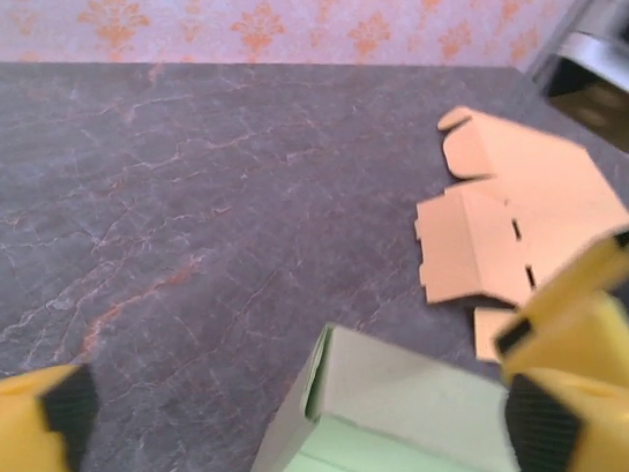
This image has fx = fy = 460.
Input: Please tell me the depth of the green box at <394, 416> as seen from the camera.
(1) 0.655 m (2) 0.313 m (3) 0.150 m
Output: 3
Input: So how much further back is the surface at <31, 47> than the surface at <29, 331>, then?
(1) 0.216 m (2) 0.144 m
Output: 2
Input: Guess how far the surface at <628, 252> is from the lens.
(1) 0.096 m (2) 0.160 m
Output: 2
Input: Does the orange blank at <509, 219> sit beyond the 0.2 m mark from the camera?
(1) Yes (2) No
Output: 1
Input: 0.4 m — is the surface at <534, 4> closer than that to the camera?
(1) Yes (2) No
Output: 2
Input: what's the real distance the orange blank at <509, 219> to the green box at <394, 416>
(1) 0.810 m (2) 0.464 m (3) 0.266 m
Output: 3
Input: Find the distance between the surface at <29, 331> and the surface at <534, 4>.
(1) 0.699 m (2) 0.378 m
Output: 1
